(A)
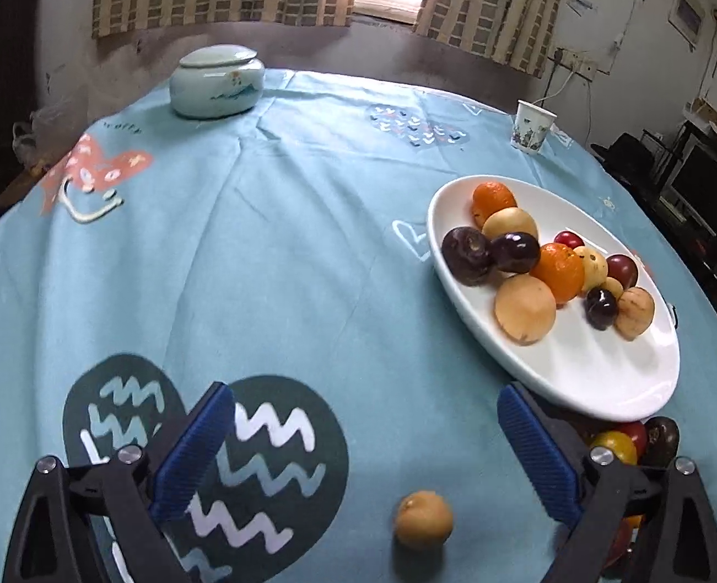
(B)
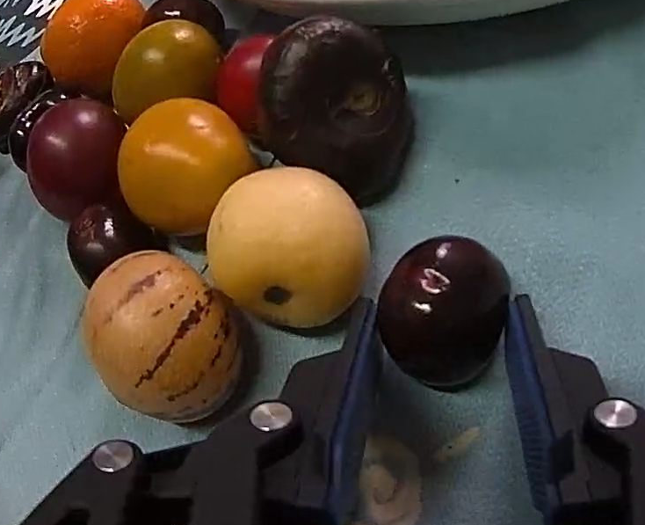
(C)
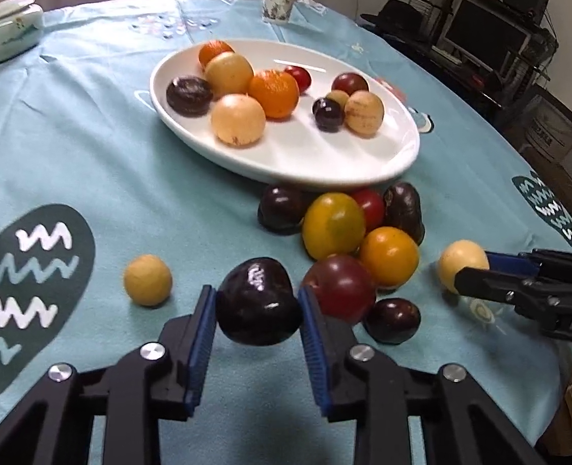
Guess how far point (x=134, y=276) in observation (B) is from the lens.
12 centimeters
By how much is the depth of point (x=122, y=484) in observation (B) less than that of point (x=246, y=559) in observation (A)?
3 centimeters
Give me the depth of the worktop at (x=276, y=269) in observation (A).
22 centimeters
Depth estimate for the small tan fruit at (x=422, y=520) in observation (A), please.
11 centimeters
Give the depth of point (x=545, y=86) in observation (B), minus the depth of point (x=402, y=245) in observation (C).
-3 centimeters
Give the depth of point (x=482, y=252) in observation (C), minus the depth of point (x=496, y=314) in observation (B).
7 centimeters
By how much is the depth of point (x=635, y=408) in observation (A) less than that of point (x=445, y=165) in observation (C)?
16 centimeters
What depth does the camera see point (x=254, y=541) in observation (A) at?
11 centimeters
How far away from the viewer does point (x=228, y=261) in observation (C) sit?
18 centimeters
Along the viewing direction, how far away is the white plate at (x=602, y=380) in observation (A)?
19 centimeters
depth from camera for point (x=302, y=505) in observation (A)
13 centimeters
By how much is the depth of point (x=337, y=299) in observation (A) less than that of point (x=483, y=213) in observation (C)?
6 centimeters
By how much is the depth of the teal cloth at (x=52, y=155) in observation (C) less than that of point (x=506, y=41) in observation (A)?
53 centimeters
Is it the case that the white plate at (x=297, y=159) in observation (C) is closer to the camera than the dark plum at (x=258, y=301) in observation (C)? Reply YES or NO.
NO
